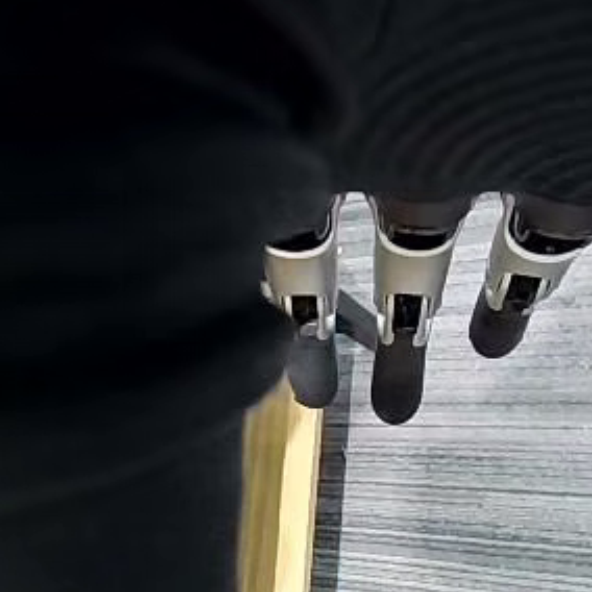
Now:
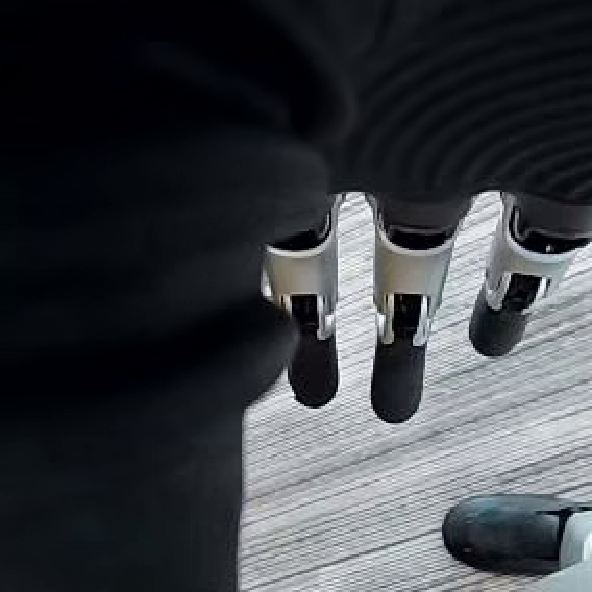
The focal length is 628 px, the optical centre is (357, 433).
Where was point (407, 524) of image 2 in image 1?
out of view
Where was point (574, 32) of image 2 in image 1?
on the gripper
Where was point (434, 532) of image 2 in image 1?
out of view
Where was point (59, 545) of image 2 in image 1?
on the gripper
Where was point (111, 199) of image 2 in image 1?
on the gripper
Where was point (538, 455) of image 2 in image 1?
out of view
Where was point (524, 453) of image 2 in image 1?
out of view
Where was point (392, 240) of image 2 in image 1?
on the gripper
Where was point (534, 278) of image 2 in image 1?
on the gripper
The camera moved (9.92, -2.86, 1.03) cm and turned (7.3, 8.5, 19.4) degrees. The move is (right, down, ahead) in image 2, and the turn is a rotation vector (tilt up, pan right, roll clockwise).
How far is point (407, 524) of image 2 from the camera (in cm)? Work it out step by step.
Match in image 1: out of view, so can't triangulate
Estimated depth ~ 56.9 cm
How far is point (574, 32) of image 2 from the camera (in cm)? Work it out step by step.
Match in image 1: it moves with the camera, so can't triangulate
Estimated depth ~ 5.9 cm
